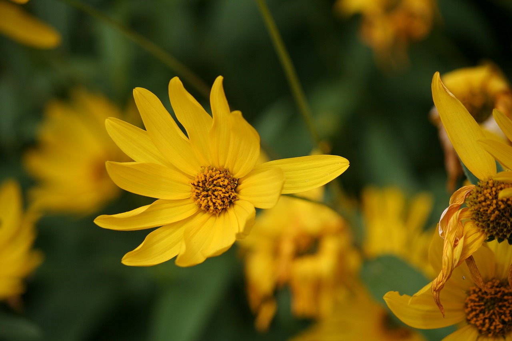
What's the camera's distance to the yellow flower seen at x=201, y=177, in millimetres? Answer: approx. 218mm
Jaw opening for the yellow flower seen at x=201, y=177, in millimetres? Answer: approx. 67mm
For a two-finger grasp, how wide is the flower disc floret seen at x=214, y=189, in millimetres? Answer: approx. 14mm
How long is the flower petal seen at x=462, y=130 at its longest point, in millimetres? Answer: approx. 31mm
